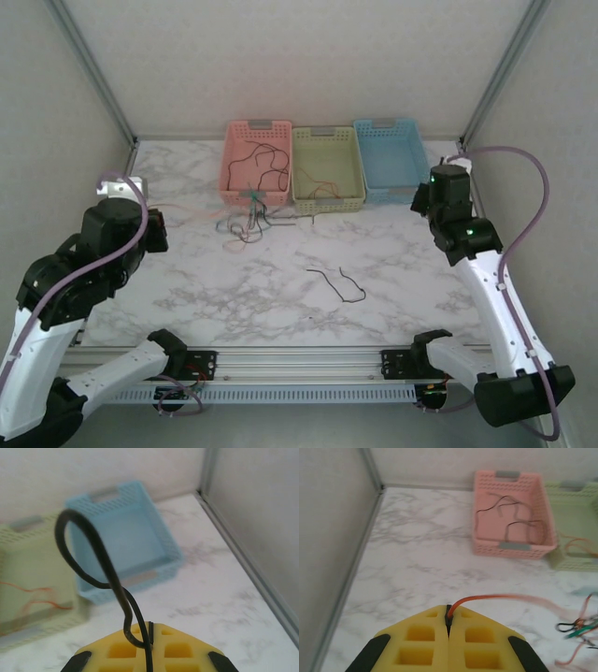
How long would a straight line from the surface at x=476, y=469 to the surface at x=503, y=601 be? The actual distance between the surface at x=476, y=469 and the surface at x=503, y=601 is close to 453mm.
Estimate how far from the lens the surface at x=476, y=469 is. Measured from the camera, the surface at x=476, y=469 is 627mm away.
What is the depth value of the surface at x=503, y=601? From where the picture was taken, the surface at x=503, y=601 is about 466mm away.
